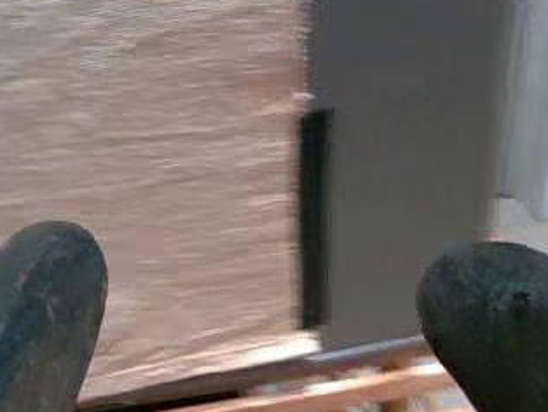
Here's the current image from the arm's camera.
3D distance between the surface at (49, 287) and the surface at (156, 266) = 9.8 inches
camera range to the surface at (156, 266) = 12.7 inches
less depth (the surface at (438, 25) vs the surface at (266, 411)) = The surface at (438, 25)
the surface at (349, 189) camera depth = 12.8 inches
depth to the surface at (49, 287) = 3.0 inches
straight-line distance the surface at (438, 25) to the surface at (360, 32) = 1.3 inches
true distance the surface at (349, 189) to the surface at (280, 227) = 1.4 inches
